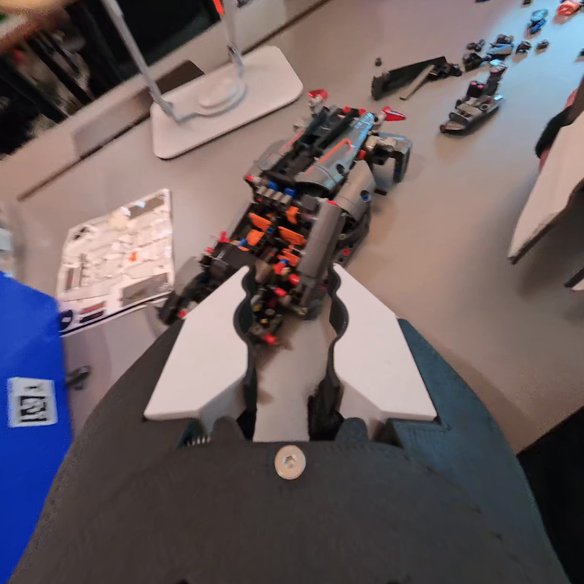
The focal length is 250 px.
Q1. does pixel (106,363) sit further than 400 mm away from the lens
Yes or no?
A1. No.

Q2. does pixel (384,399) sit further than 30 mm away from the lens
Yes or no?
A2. Yes.

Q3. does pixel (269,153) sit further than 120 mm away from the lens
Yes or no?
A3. Yes.

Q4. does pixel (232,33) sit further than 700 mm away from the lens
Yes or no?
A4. No.

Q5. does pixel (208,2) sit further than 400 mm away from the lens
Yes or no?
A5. Yes.

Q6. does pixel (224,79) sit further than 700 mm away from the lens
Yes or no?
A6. No.

